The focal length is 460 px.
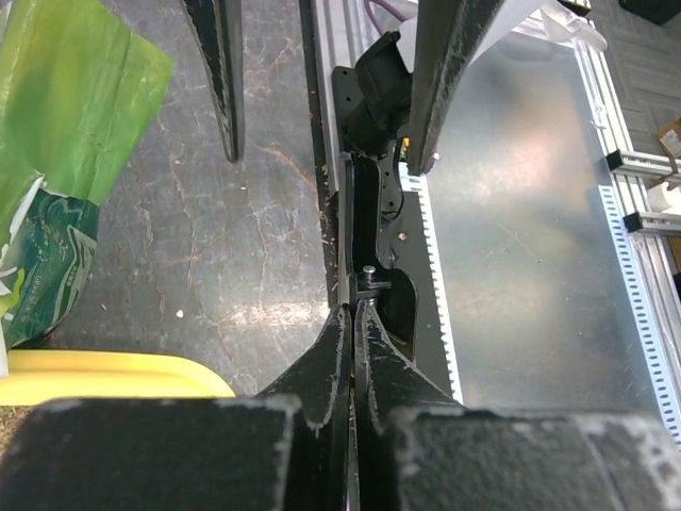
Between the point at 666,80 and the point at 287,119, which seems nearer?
the point at 287,119

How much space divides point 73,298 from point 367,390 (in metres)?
0.322

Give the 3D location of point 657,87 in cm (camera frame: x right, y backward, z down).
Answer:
(185.0, -258.7, -98.0)

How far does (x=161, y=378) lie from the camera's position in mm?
327

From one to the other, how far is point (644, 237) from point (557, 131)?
0.760 feet

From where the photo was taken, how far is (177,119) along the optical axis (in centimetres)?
49.7

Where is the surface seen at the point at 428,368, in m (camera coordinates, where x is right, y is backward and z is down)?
(0.099, -0.514, 0.128)

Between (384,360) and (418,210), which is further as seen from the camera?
(418,210)

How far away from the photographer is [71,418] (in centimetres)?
3.4

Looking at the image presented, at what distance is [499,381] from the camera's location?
1.800ft

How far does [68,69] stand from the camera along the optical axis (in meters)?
0.280

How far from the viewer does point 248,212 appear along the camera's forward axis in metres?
0.495

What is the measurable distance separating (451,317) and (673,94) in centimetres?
296.5

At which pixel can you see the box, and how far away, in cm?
(61, 378), 29.1 cm

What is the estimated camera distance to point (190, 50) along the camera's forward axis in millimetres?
528

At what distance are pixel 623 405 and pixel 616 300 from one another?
0.153 metres

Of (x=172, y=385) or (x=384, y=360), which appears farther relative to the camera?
(x=172, y=385)

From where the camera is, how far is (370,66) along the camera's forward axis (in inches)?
18.29
